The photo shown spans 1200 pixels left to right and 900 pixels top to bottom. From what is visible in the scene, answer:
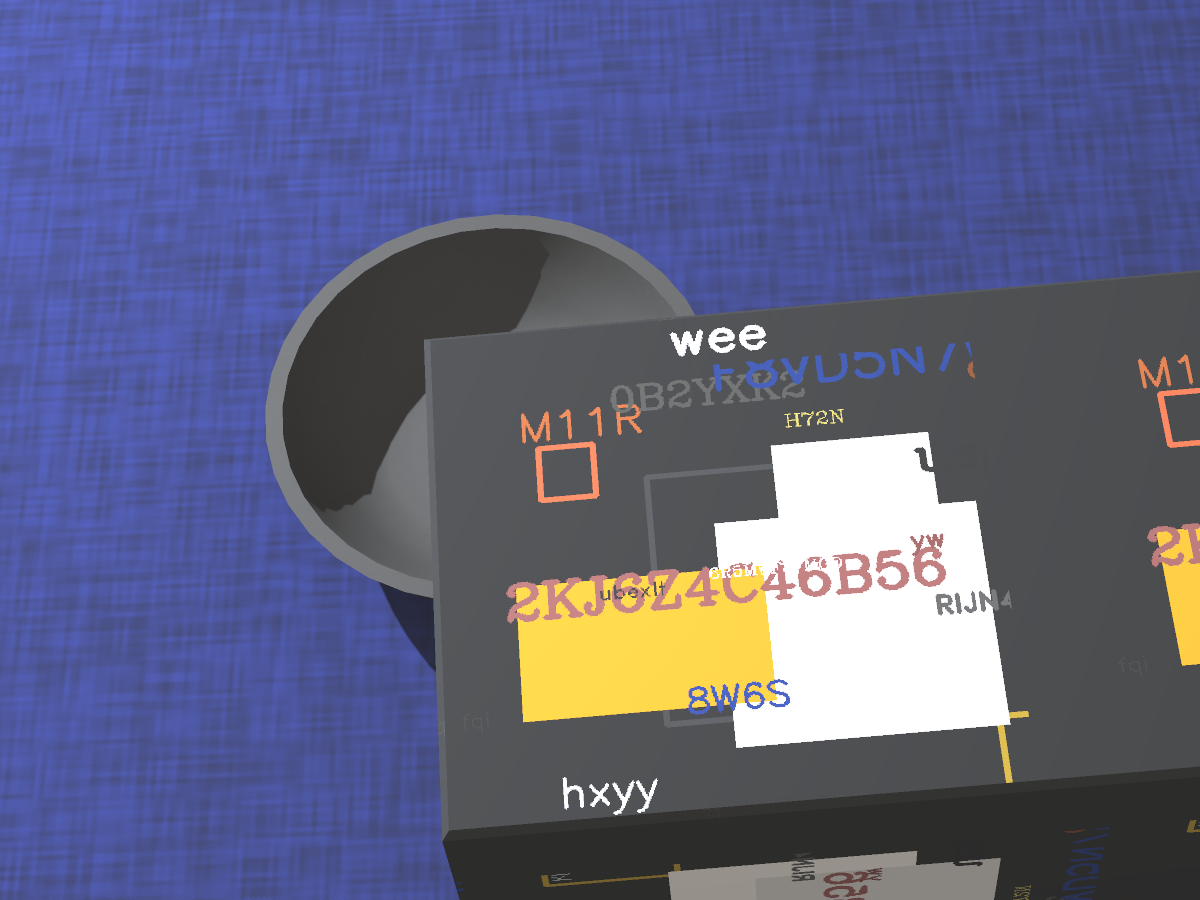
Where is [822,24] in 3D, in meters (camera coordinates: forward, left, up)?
(0.532, -0.044, 0.083)

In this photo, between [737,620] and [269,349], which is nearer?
[737,620]

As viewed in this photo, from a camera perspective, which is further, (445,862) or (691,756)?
(445,862)

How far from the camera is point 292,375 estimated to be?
1.563 feet

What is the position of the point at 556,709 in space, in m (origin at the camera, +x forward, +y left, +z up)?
(0.281, 0.004, -0.027)

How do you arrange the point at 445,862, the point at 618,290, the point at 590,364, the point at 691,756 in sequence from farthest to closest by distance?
1. the point at 618,290
2. the point at 445,862
3. the point at 590,364
4. the point at 691,756

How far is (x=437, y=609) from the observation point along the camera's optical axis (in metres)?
0.288

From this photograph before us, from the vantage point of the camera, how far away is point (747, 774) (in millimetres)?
276

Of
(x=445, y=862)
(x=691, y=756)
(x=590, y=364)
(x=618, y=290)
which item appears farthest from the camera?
(x=618, y=290)

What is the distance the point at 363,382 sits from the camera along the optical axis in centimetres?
48.8

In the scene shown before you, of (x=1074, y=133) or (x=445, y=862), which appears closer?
(x=445, y=862)

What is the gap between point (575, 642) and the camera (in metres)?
0.285

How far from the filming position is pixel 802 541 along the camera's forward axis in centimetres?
28.9

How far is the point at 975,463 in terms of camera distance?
293 millimetres

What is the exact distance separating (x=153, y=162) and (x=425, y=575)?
11.4cm

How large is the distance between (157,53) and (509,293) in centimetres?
9.8

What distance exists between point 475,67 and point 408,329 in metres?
0.067

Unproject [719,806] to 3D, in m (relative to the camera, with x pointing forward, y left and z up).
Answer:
(0.274, -0.012, -0.036)

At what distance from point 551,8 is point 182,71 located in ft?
0.242

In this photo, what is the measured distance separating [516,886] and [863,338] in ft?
0.234

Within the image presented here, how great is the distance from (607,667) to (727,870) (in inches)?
1.00

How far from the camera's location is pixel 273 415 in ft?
1.546

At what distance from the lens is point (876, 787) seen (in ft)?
0.900
